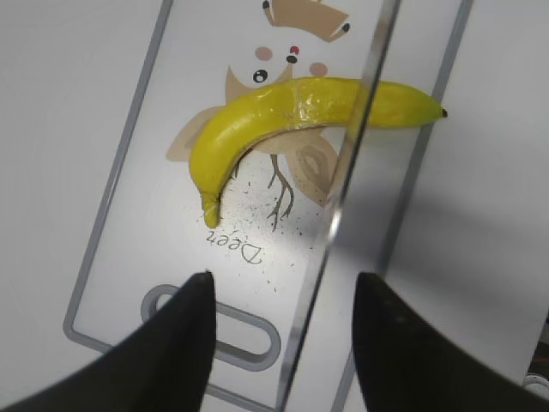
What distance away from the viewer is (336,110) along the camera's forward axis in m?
0.29

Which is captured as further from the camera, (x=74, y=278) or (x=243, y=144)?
(x=74, y=278)

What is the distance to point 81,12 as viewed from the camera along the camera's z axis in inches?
13.24

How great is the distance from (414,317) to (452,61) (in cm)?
26.7

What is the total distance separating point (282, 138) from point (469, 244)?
0.521 feet

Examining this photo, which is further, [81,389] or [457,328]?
[457,328]

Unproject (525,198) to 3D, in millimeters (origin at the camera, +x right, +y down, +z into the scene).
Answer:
(180, 4, 307)

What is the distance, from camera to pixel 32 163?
1.125ft

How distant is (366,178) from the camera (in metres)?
0.31

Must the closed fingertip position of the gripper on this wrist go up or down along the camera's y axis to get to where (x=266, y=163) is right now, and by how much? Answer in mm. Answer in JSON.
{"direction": "up", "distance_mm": 55}

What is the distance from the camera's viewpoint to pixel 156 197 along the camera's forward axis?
1.079 ft

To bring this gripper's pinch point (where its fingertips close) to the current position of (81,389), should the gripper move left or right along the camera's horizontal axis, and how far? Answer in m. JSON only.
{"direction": "left", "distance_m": 0.032}

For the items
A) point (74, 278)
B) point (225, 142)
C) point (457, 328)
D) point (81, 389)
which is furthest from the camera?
point (74, 278)

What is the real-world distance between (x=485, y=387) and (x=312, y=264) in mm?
251

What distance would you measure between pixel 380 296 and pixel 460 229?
23.7 centimetres

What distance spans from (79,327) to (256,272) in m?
0.15

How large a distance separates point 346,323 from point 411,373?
0.791 ft

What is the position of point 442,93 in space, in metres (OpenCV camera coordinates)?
(0.121, -0.073, 0.311)

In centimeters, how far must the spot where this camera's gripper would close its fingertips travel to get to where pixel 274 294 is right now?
20.6

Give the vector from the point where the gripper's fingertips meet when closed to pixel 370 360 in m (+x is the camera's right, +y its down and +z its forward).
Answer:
(0.022, 0.012, -0.008)

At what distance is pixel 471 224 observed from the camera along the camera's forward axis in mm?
312

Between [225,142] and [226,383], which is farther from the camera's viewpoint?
[226,383]

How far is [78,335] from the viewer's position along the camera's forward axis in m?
0.34

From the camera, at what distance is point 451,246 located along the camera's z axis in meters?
0.31

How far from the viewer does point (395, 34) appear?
1.024 ft

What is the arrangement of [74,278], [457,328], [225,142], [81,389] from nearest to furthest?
[81,389] < [225,142] < [457,328] < [74,278]

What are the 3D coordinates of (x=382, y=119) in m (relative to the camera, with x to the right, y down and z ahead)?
(0.071, -0.050, 0.285)
